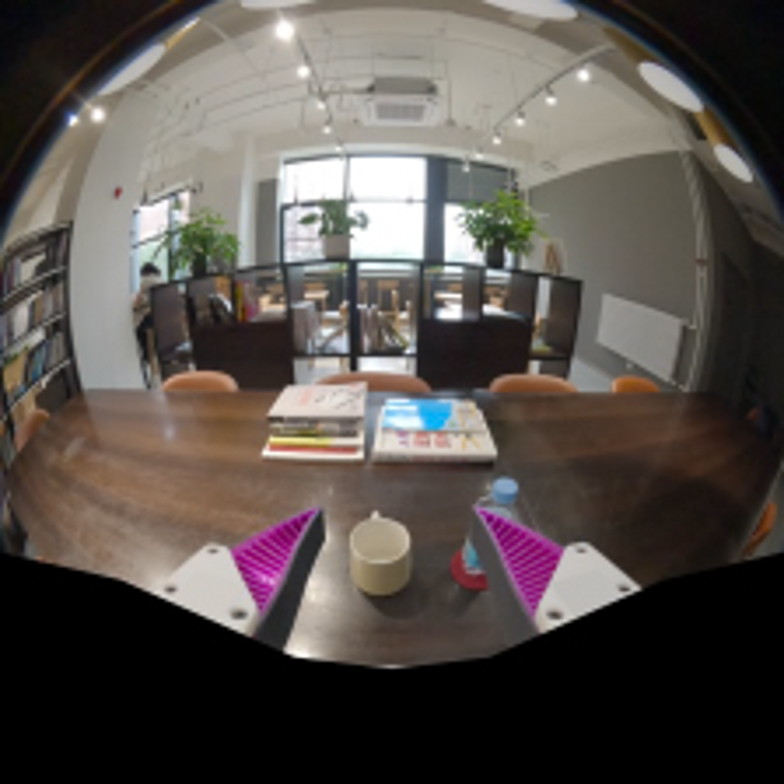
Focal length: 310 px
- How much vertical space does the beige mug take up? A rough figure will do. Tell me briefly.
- It's 89 mm tall.
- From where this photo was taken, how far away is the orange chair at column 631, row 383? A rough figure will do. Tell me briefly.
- It's about 1114 mm away.
